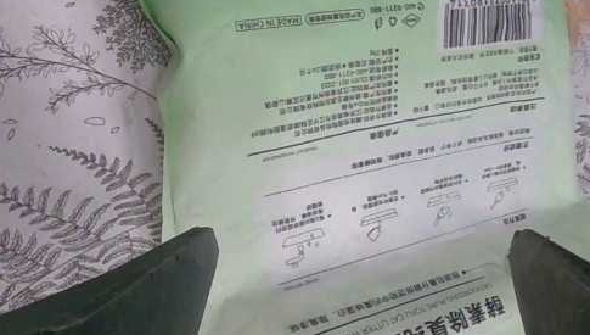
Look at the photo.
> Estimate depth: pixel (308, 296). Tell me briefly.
From where the picture was taken, pixel (308, 296) is about 28.0 cm away.
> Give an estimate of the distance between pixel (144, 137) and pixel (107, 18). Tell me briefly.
The distance of pixel (144, 137) from pixel (107, 18) is about 5.7 cm.
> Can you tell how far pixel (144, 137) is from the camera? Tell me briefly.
From the viewpoint of this photo, pixel (144, 137) is 26.6 cm away.
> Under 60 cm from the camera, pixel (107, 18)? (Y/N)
Y
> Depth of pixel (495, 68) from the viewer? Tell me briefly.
The camera is separated from pixel (495, 68) by 28.8 cm.
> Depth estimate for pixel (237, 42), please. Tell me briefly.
Along the camera's viewing axis, pixel (237, 42) is 23.9 cm out.
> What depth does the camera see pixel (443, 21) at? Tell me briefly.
The depth of pixel (443, 21) is 26.8 cm.
